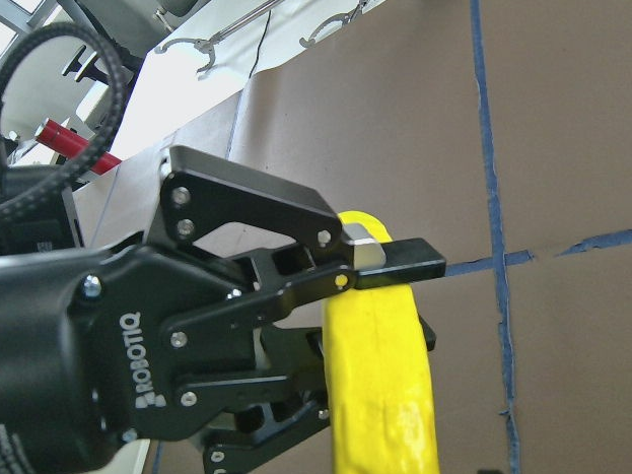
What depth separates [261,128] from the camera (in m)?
0.69

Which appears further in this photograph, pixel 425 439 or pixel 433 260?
pixel 433 260

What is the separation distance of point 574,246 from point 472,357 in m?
0.11

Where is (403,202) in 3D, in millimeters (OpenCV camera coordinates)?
(83, -33, 449)

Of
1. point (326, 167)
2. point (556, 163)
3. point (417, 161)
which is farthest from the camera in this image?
point (326, 167)

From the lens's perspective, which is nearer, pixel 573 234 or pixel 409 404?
pixel 409 404

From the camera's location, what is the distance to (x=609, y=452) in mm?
268

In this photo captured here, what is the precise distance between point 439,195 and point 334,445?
31.8cm

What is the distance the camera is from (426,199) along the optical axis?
0.43 metres

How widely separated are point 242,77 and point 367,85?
563mm

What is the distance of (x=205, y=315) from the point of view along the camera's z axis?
145 mm

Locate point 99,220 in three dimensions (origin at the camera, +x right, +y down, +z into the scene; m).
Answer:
(-0.442, -0.033, 0.959)

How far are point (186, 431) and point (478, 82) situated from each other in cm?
41.3

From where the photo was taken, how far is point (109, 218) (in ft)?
3.06

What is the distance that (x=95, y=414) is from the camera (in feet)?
0.46

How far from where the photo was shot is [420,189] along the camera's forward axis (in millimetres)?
441

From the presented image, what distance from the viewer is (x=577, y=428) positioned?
0.28 m

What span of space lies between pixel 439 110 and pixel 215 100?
74.4 cm

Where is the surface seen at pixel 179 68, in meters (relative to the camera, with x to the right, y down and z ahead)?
(-0.396, -0.487, 1.353)

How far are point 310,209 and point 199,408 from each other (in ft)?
0.24

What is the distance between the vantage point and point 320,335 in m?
0.18

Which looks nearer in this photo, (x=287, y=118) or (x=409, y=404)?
(x=409, y=404)

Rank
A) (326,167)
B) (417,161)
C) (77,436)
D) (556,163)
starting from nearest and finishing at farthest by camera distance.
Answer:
(77,436)
(556,163)
(417,161)
(326,167)
